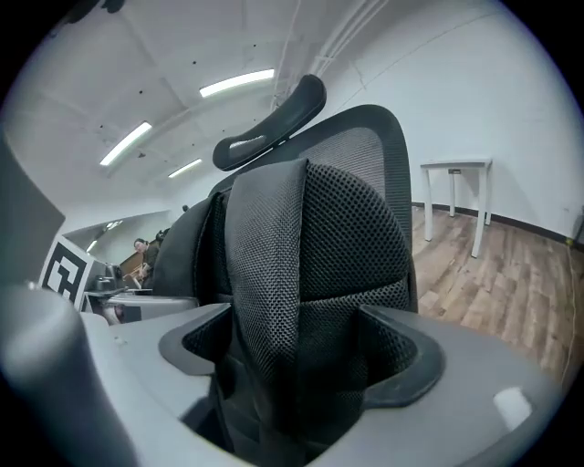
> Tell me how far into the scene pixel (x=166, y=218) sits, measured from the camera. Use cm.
458.6
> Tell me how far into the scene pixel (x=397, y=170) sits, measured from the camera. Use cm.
17.8
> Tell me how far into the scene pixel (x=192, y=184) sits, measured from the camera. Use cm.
457.3
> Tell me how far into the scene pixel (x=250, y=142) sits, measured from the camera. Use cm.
33.2
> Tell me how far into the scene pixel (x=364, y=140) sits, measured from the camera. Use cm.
20.0
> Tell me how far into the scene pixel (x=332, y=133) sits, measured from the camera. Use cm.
22.9
